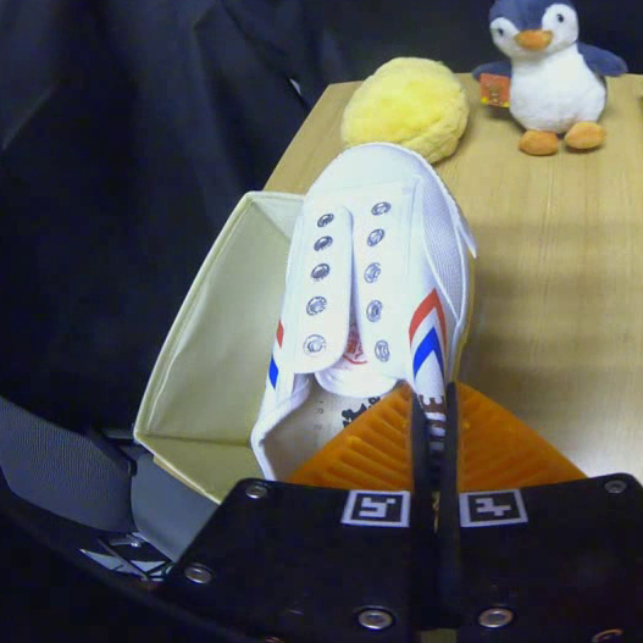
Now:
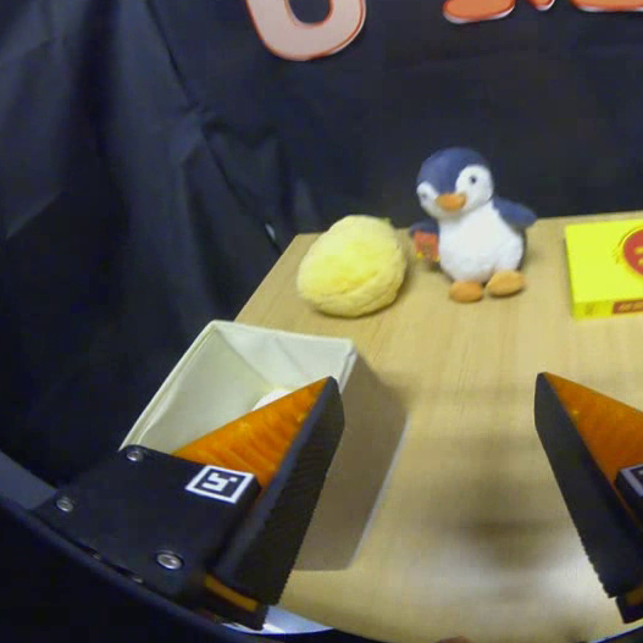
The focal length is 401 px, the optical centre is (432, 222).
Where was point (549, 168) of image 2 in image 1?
[620, 29]
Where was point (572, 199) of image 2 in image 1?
[641, 63]
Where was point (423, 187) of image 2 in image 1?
[500, 22]
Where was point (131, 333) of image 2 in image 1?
[148, 220]
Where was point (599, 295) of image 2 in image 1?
out of view
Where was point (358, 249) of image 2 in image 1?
[415, 91]
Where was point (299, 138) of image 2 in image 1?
out of view
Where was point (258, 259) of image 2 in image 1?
[284, 117]
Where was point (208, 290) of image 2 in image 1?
[230, 157]
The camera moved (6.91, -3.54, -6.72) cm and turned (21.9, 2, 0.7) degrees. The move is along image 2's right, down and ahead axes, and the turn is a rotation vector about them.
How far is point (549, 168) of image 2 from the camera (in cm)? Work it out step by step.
Match in image 1: (620, 29)
Lens distortion: too large to triangulate
Depth ≈ 71.5 cm
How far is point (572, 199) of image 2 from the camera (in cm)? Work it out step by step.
Match in image 1: (641, 63)
Lens distortion: too large to triangulate
Depth ≈ 73.7 cm
